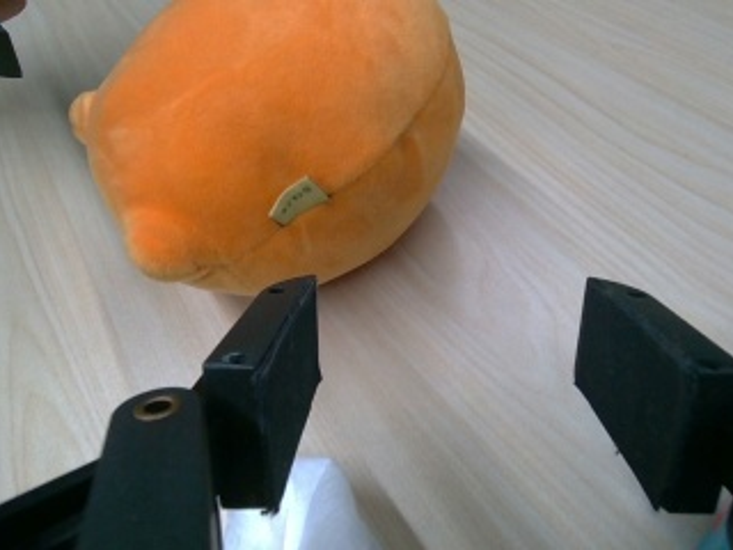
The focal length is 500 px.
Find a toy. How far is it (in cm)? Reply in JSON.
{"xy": [266, 122], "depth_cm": 14.6}
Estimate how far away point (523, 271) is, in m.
0.213
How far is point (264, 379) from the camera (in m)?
0.070
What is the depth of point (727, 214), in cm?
22.0
